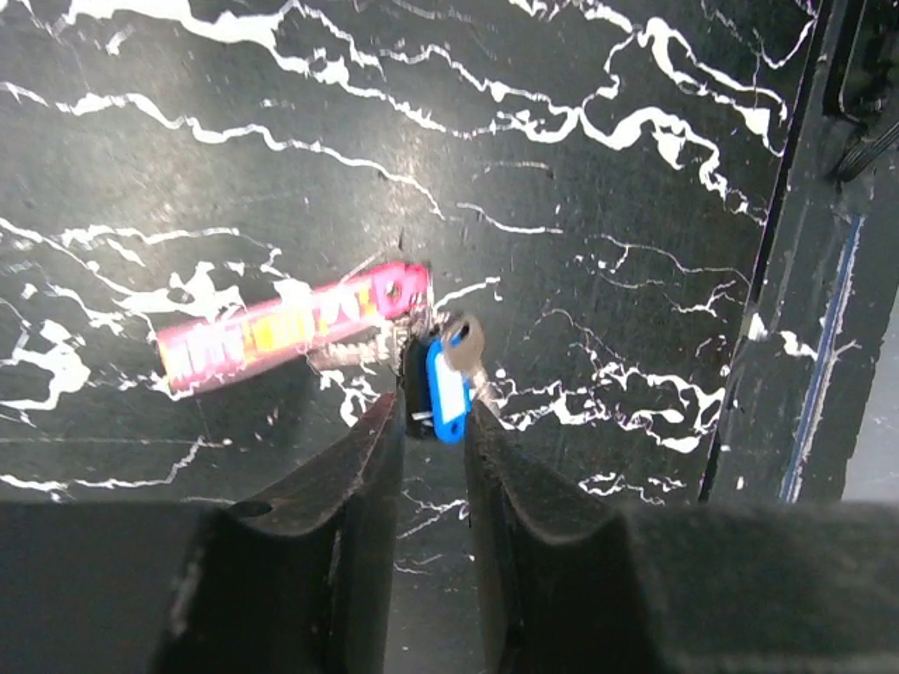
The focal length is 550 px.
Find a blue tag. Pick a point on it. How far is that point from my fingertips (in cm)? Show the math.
Where the fingertips would meet: at (432, 410), depth ≈ 14.9 cm
Blue tag: at (451, 393), depth ≈ 23.6 cm
Forward = object depth - fingertip depth = 23.6 - 14.9 = 8.7 cm
Right of the fingertips ≈ 0.7 cm
Down from the fingertips ≈ 0.4 cm
Total distance = √(forward² + right² + down²) = √(8.7² + 0.7² + 0.4²) = 8.7 cm
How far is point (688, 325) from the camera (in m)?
0.293
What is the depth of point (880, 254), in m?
0.343
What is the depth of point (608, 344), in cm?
27.5
